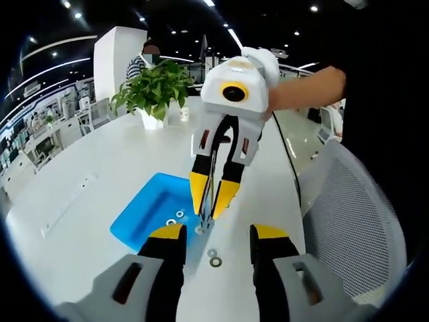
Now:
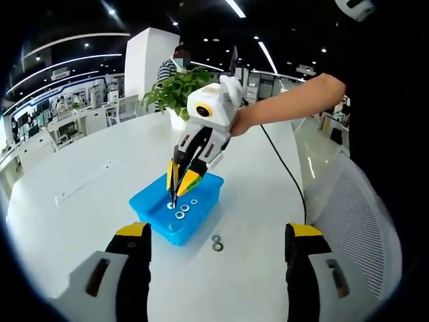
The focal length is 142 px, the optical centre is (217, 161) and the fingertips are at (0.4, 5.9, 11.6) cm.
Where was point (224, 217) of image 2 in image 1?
[217, 226]
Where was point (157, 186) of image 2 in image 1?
[137, 203]
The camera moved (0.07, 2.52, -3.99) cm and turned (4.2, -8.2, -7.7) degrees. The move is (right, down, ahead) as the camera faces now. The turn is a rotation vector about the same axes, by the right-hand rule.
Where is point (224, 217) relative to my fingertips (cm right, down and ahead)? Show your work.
Same point in image 1: (217, 226)
Lens distortion: too large to triangulate
Depth by eye ≈ 27.6 cm
Right of the camera ≈ 1.6 cm
Down from the camera ≈ 11.4 cm
From the fingertips = (right, down, depth) - fingertips = (1.6, 11.4, 27.6) - (0.4, 5.9, 11.6) = (1.2, 5.5, 16.0) cm
Is that point where the fingertips would close? no
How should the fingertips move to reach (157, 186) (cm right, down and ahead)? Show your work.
Same point in image 1: (137, 203)
Lens distortion: too large to triangulate
Depth by eye ≈ 28.0 cm
Right of the camera ≈ -12.8 cm
Down from the camera ≈ 5.2 cm
From the fingertips = (right, down, depth) - fingertips = (-12.8, 5.2, 28.0) - (0.4, 5.9, 11.6) = (-13.2, -0.7, 16.4) cm
Is that point where the fingertips would close? no
